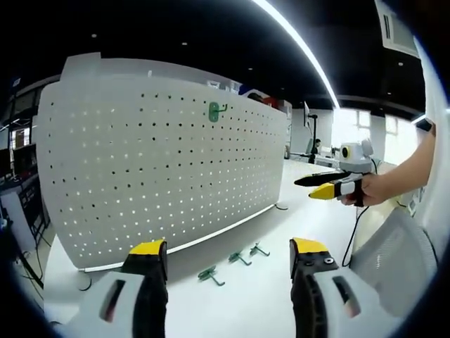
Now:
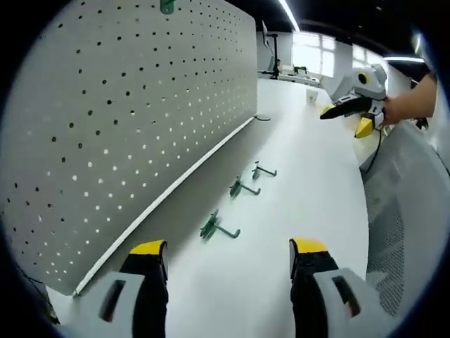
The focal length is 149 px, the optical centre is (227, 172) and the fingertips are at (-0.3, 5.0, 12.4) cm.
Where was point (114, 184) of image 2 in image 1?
[141, 218]
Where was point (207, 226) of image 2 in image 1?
[204, 272]
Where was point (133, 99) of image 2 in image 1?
[171, 171]
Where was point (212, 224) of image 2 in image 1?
[208, 273]
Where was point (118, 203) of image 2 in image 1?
[139, 231]
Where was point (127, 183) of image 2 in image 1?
[150, 222]
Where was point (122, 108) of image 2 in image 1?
[161, 175]
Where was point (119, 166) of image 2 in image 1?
[149, 209]
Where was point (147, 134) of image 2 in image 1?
[175, 197]
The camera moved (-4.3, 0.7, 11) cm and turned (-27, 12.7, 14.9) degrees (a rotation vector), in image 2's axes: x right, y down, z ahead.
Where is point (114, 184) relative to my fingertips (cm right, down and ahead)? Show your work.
Same point in image 1: (141, 218)
Lens distortion: too large to triangulate
Depth ≈ 15.1 cm
Right of the camera ≈ -14.6 cm
Down from the camera ≈ 1.6 cm
Offset = (right, down, depth) - fingertips = (-14.6, 1.6, 15.1) - (-0.3, 5.0, 12.4) = (-14.3, -3.4, 2.7) cm
Between the fingers? no
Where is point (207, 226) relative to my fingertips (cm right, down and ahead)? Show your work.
Same point in image 1: (204, 272)
Lens distortion: too large to triangulate
Depth ≈ 18.7 cm
Right of the camera ≈ -2.7 cm
Down from the camera ≈ 7.1 cm
Offset = (right, down, depth) - fingertips = (-2.7, 7.1, 18.7) - (-0.3, 5.0, 12.4) = (-2.4, 2.1, 6.3) cm
Between the fingers? no
